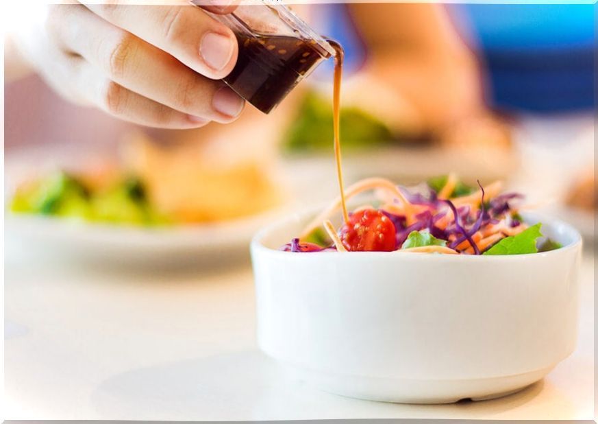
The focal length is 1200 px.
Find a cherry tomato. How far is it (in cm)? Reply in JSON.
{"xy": [368, 232], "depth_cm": 45.4}
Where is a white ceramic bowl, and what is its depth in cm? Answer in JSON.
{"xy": [416, 318], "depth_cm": 42.5}
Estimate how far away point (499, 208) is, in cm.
49.5
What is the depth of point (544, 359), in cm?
43.5
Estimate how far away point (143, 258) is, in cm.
66.3
